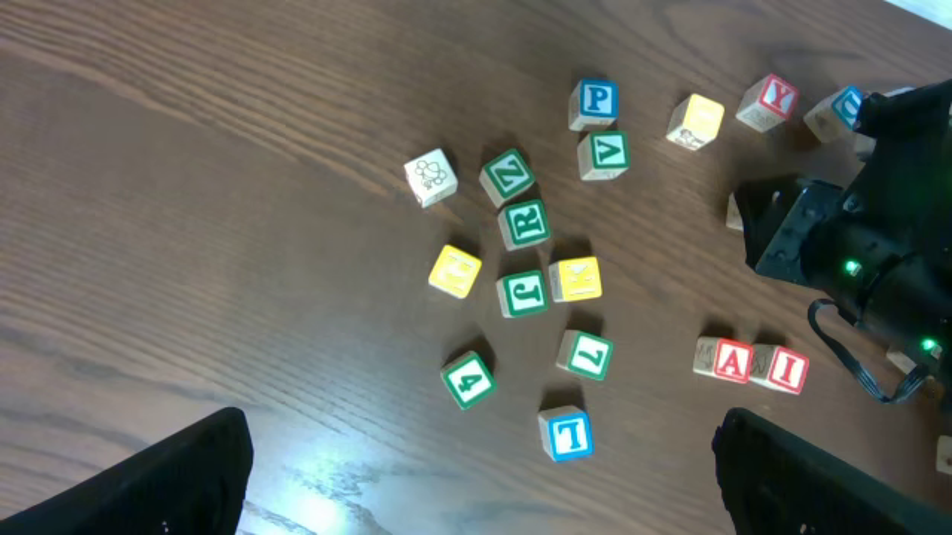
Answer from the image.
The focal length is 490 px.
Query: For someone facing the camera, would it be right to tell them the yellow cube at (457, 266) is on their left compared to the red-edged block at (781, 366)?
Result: No.
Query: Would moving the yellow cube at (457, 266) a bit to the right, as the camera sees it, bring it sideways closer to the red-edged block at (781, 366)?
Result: Yes.
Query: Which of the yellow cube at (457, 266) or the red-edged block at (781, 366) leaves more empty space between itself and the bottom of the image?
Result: The yellow cube.
